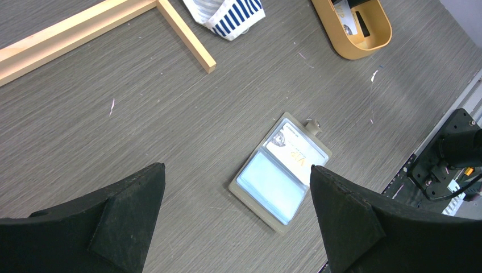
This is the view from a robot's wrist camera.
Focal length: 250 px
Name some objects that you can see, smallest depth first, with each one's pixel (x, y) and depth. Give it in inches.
1. wooden frame: [26, 55]; 11.6 in
2. blue striped cloth: [228, 19]; 14.3 in
3. orange container: [349, 47]; 16.2 in

